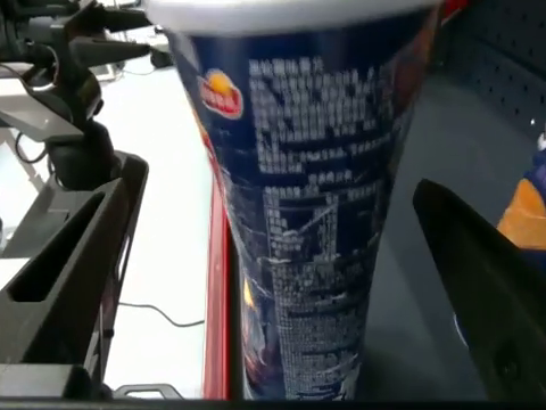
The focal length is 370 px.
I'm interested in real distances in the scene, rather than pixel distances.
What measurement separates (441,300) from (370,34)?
22.6 centimetres

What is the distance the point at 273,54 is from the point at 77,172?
0.479 metres

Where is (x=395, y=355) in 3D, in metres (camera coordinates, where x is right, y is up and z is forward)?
(0.073, -0.091, 0.231)

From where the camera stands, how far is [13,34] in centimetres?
36.7

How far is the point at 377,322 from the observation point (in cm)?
24.8

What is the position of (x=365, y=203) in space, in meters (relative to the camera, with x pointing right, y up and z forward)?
(0.023, 0.000, 0.096)

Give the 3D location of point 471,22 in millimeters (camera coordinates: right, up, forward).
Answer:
(238, 221, 470)

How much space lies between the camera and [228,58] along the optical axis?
7.1cm

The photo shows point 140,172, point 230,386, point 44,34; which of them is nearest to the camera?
point 230,386

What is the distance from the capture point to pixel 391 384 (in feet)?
0.714

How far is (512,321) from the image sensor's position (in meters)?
0.085

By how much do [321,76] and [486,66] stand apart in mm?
444

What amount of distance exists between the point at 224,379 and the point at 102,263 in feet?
0.578

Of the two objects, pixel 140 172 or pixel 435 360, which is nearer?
pixel 435 360

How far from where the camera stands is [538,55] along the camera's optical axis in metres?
0.373

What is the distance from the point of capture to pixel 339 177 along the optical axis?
8.7cm

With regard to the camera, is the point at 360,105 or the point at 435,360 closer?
the point at 360,105

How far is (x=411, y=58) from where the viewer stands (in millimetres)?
76

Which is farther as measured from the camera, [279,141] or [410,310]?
[410,310]

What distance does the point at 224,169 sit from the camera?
0.093 meters

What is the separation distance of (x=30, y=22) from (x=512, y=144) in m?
0.489

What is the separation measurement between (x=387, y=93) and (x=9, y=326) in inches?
3.52

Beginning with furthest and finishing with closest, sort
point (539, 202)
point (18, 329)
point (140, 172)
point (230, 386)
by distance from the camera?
point (140, 172) → point (230, 386) → point (539, 202) → point (18, 329)
